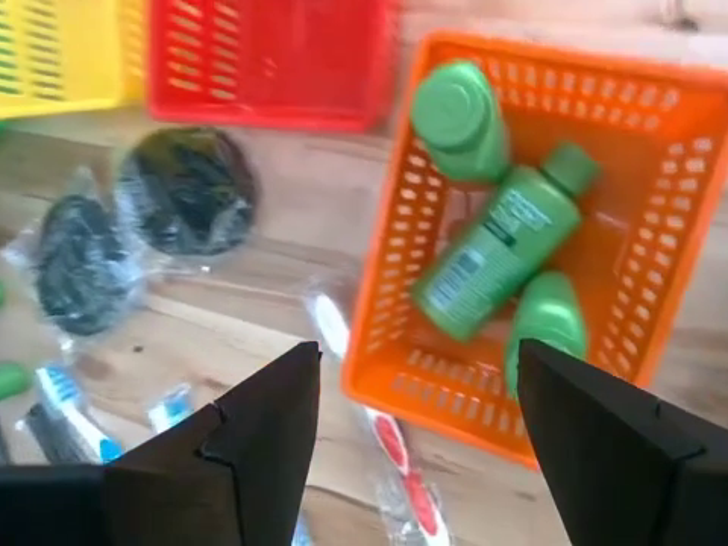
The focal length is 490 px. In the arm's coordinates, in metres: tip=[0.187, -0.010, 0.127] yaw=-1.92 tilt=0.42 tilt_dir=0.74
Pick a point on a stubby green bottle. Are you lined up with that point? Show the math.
Stubby green bottle: at (546, 320)
Where the gripper would land: (501, 275)
Offset right in the picture ~ 0.021 m
Offset up in the picture ~ -0.009 m
Picture right, in the arm's axes = (cos(yaw), sin(yaw)) = (cos(-1.92), sin(-1.92)) = (-0.342, -0.940)
Picture up, in the arm's axes = (-sin(yaw), cos(yaw)) = (0.940, -0.342)
Move = offset right * picture right + offset up * picture up = 0.021 * (-0.342, -0.940) + (-0.009) * (0.940, -0.342) = (-0.016, -0.017) m
New position = tip + move = (0.187, -0.010) + (-0.016, -0.017) = (0.171, -0.027) m
Length of the move = sqrt((-0.016)**2 + (-0.017)**2) = 0.023 m
Lined up (within 0.02 m)? 0.023 >= 0.02, so no
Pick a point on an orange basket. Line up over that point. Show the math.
Orange basket: at (654, 116)
Where the gripper would land: (501, 275)
Offset right in the picture ~ 0.055 m
Offset up in the picture ~ 0.066 m
Picture right, in the arm's axes = (cos(yaw), sin(yaw)) = (cos(-1.92), sin(-1.92)) = (-0.342, -0.940)
Picture up, in the arm's axes = (-sin(yaw), cos(yaw)) = (0.940, -0.342)
Move = offset right * picture right + offset up * picture up = 0.055 * (-0.342, -0.940) + 0.066 * (0.940, -0.342) = (0.043, -0.074) m
New position = tip + move = (0.187, -0.010) + (0.043, -0.074) = (0.230, -0.084) m
Length of the move = sqrt(0.043**2 + (-0.074)**2) = 0.086 m
Lined up already (within 0.02 m)? 0.086 >= 0.02, so no
